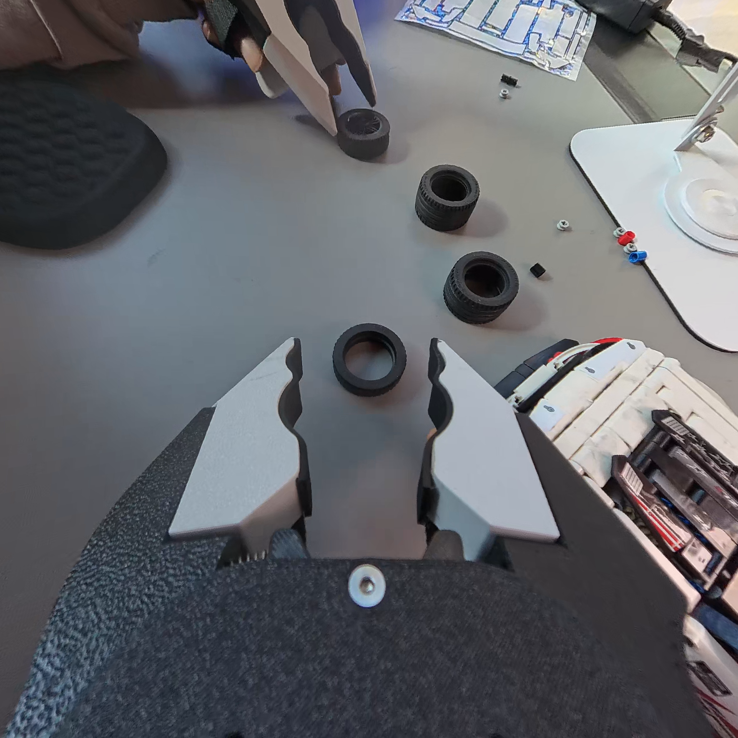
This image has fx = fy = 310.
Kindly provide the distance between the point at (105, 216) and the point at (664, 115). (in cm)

Straight line: 50 cm.

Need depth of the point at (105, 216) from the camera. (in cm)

Depth: 21 cm.

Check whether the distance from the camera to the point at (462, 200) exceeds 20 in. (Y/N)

N

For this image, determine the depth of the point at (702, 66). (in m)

0.35 m.

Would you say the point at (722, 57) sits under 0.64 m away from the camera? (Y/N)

Y

